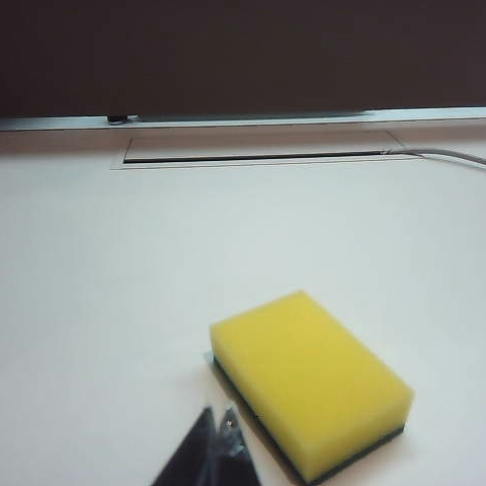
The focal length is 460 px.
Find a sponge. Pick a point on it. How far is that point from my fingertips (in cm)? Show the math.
Where the fingertips would meet: at (219, 428), depth ≈ 9.5 cm
Sponge: at (329, 402), depth ≈ 23.8 cm
Ahead = object depth - fingertip depth = 23.8 - 9.5 = 14.3 cm
Right of the fingertips ≈ 4.3 cm
Down from the fingertips ≈ 4.4 cm
Total distance = √(ahead² + right² + down²) = √(14.3² + 4.3² + 4.4²) = 15.6 cm
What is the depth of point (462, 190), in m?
0.522
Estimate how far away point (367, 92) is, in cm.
69.2
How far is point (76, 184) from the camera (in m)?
0.525
